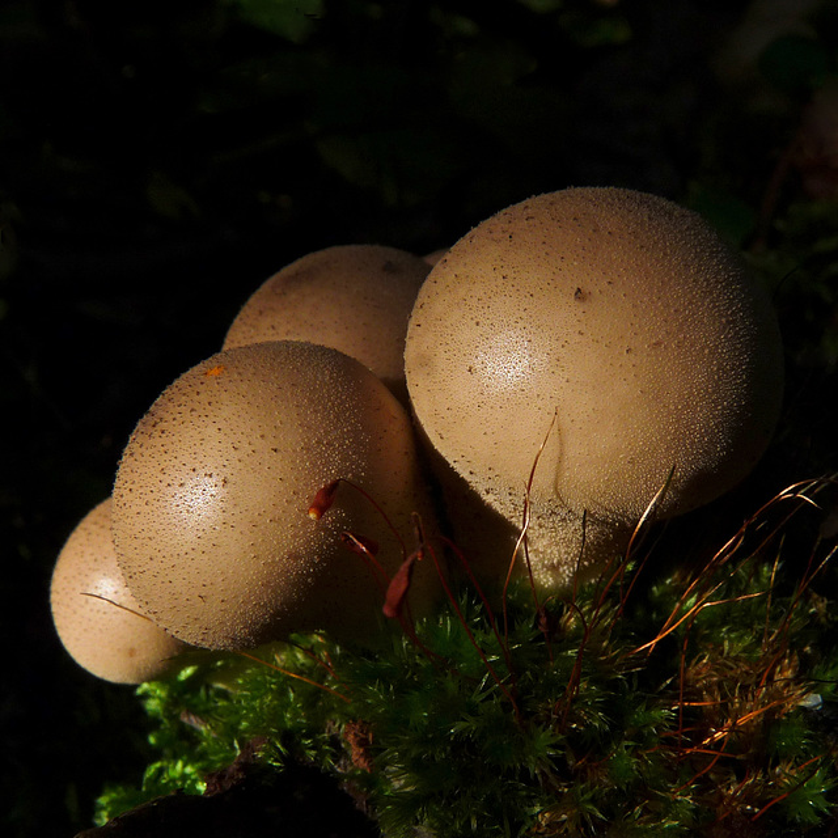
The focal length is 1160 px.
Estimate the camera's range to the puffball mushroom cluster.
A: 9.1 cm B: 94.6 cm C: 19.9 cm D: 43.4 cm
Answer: A: 9.1 cm
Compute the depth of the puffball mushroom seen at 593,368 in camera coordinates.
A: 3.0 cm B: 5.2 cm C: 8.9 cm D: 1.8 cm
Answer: C: 8.9 cm
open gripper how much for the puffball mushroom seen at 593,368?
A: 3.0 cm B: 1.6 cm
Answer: A: 3.0 cm
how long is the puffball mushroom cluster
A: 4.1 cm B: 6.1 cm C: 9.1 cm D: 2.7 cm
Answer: B: 6.1 cm
